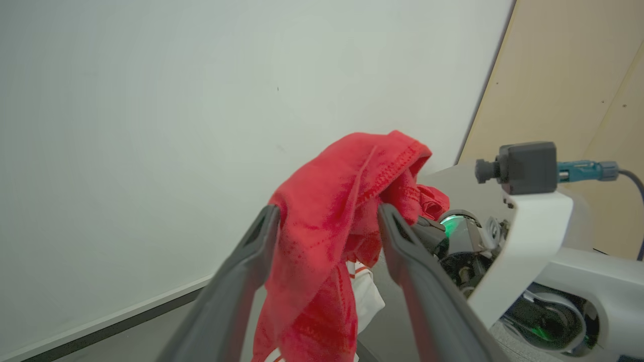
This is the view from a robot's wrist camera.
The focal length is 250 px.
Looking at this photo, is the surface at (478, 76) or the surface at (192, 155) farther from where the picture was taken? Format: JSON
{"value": "surface at (478, 76)"}

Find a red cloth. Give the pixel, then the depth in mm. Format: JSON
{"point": [331, 211], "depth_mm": 111}

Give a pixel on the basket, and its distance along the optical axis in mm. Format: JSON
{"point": null, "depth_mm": null}

